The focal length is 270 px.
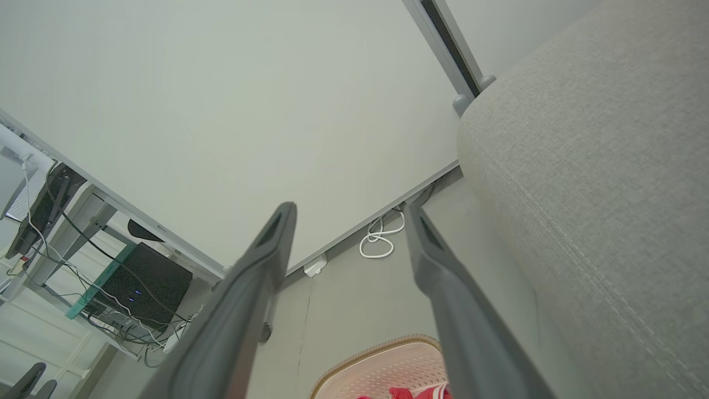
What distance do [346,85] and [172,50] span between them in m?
0.410

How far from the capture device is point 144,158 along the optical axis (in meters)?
0.754

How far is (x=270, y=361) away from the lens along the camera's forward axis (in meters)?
0.851

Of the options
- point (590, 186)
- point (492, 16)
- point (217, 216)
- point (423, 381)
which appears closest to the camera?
point (590, 186)

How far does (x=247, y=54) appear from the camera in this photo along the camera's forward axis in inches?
24.42

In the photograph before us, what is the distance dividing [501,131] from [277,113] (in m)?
0.546

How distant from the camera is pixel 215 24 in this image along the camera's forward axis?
58.4cm

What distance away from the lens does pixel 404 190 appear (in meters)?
0.837

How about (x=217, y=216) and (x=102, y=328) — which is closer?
(x=217, y=216)

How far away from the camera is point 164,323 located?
1674mm

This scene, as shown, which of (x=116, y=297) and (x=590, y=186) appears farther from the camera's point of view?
(x=116, y=297)

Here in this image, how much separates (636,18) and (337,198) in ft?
2.322

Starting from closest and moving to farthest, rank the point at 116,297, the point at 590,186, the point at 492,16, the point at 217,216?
1. the point at 590,186
2. the point at 492,16
3. the point at 217,216
4. the point at 116,297

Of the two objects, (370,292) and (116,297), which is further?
(116,297)

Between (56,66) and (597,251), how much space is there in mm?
1051

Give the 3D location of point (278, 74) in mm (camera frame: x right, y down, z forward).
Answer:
(-174, -297, 646)

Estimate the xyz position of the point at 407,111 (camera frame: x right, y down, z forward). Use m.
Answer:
(0.148, -0.227, 0.703)

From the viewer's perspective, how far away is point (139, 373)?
149.5cm

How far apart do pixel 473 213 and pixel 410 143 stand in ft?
0.833

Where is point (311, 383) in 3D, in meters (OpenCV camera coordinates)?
(-0.100, 0.480, 0.687)

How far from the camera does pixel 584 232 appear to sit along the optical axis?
0.624ft

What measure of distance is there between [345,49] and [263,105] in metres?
0.245

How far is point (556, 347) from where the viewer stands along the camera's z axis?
419mm
